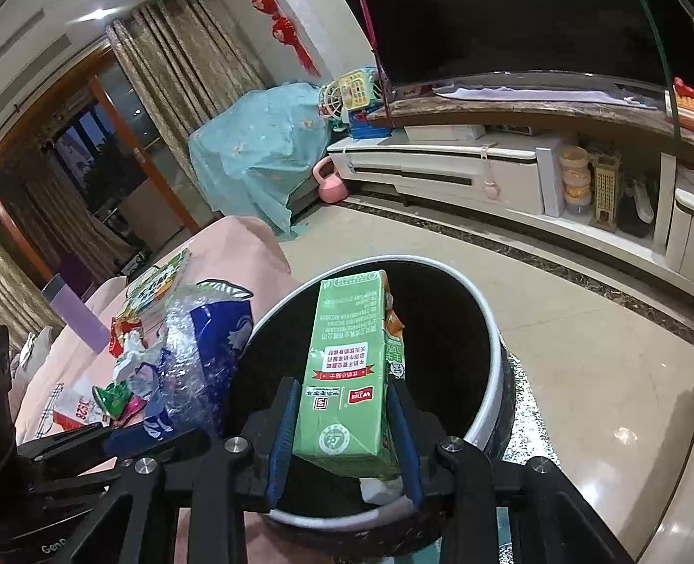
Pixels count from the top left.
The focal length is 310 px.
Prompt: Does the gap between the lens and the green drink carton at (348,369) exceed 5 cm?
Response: yes

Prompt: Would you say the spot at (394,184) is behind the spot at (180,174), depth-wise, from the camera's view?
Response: no

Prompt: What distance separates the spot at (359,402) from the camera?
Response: ~8.5 cm

